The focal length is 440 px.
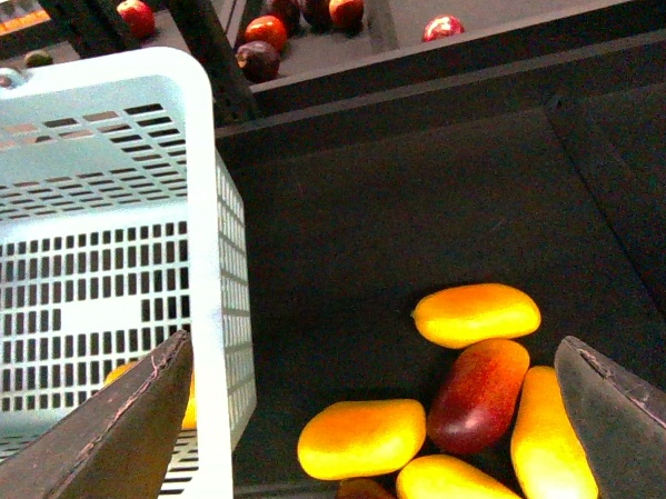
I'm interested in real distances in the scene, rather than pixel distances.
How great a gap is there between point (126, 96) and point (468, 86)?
0.464m

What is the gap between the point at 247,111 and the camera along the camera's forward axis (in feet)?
1.876

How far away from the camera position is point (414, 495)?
13.69 inches

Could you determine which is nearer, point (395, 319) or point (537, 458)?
point (537, 458)

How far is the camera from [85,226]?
18.46 inches

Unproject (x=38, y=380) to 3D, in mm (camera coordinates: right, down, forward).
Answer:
(-298, 133, 446)

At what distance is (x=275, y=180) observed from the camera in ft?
2.144

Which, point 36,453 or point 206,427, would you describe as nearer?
point 36,453

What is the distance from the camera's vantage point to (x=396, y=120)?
0.630 meters

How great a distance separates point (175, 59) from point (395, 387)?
13.58 inches

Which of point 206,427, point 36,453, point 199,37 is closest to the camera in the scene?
point 36,453

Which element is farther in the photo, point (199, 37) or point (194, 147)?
point (199, 37)

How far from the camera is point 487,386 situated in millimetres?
379

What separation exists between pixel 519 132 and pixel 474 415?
0.416 m

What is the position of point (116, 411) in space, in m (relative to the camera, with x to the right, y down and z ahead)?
(-0.035, 0.027, 0.072)

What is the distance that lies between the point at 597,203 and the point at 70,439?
58.1cm

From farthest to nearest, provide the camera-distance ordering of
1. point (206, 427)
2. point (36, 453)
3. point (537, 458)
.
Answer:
point (537, 458), point (206, 427), point (36, 453)

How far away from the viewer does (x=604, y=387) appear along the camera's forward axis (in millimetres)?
82

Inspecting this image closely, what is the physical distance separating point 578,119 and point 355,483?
0.544m

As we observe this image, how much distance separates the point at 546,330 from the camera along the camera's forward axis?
0.443m

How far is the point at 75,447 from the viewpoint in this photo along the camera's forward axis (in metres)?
0.065

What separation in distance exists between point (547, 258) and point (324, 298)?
25.6 centimetres

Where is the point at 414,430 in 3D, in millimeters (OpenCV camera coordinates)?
(69, 153, 372)
